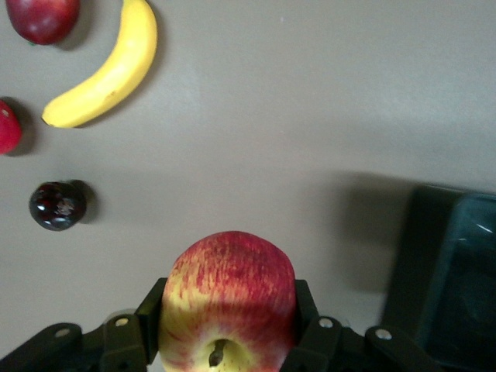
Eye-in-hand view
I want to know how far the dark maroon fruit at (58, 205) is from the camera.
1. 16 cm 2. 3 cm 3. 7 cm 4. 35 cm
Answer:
4. 35 cm
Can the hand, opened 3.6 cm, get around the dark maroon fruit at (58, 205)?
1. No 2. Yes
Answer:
1. No
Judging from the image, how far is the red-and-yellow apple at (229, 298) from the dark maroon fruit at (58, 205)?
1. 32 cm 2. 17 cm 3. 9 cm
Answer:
1. 32 cm
